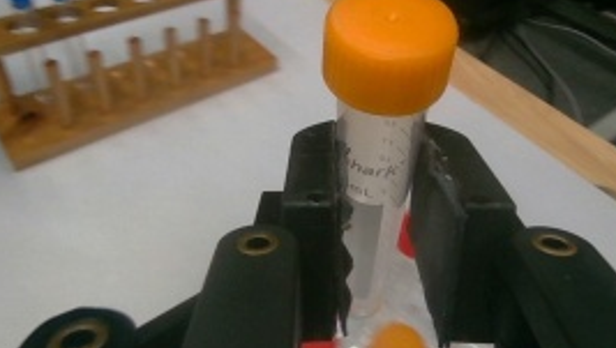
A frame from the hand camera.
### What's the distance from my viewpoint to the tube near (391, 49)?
6.2 centimetres.

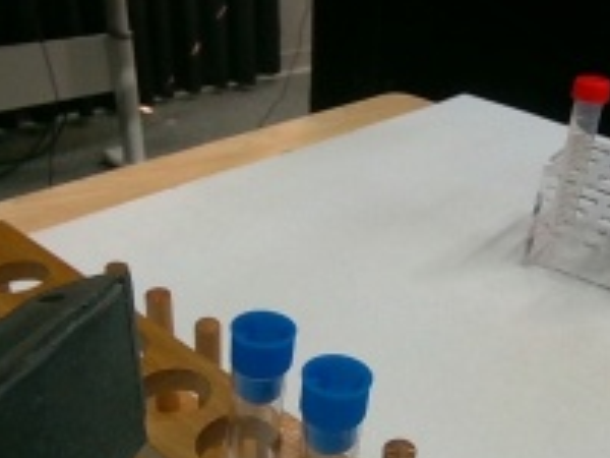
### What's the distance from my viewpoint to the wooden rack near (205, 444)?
18.6 centimetres.

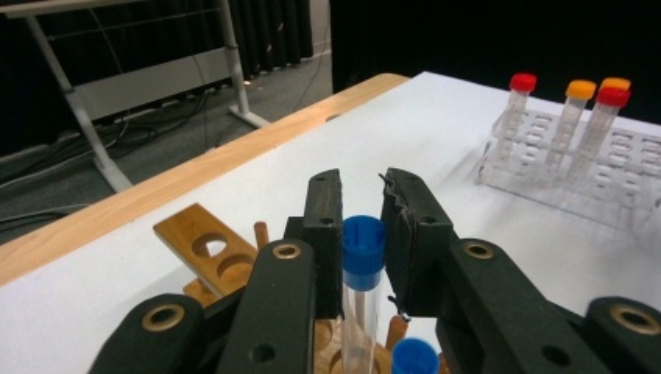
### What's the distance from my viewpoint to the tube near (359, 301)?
10.1 centimetres.

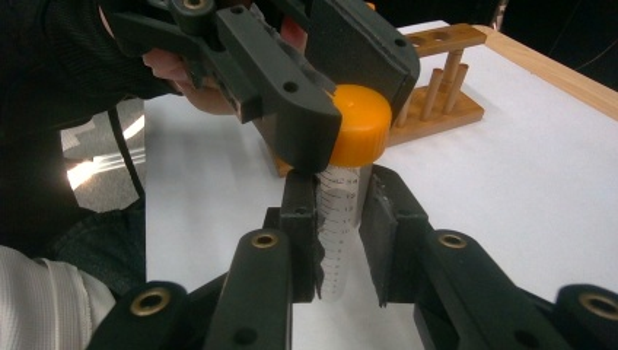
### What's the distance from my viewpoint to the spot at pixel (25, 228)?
31.7 centimetres.

